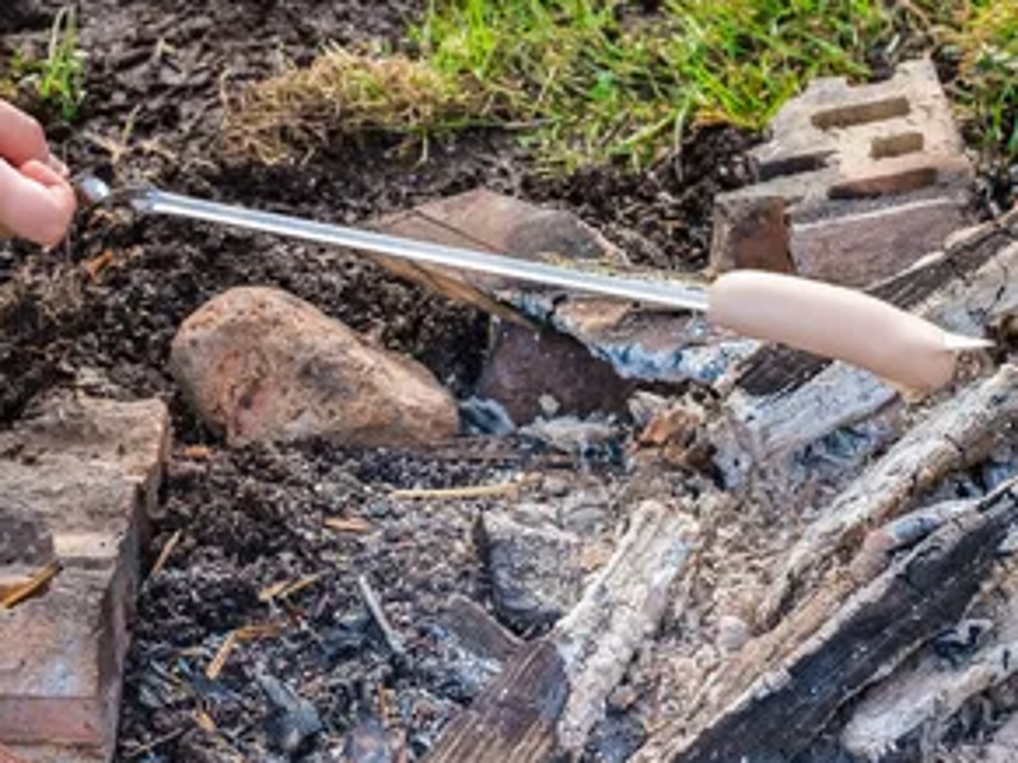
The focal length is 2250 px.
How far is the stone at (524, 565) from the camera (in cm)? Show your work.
Endpoints: (525, 516), (525, 635)
Actual size ≈ 11.8 cm
Size in the image = 635 − 516 = 119 px
Distance = focal length × actual size ÷ size in the image = 2250 × 11.8 ÷ 119 = 223.1 cm
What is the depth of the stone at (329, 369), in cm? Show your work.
Endpoints: (171, 373), (432, 373)
Actual size ≈ 29.0 cm
Size in the image = 432 − 171 = 261 px
Distance = focal length × actual size ÷ size in the image = 2250 × 29.0 ÷ 261 = 250.0 cm
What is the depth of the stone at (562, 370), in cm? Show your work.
Endpoints: (481, 362), (626, 402)
Actual size ≈ 17.1 cm
Size in the image = √((626 − 481)² + (402 − 362)²) = 150 px
Distance = focal length × actual size ÷ size in the image = 2250 × 17.1 ÷ 150 = 256.5 cm
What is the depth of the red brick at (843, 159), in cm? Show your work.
Endpoints: (714, 199), (979, 199)
Actual size ≈ 31.0 cm
Size in the image = 979 − 714 = 265 px
Distance = focal length × actual size ÷ size in the image = 2250 × 31.0 ÷ 265 = 263.2 cm
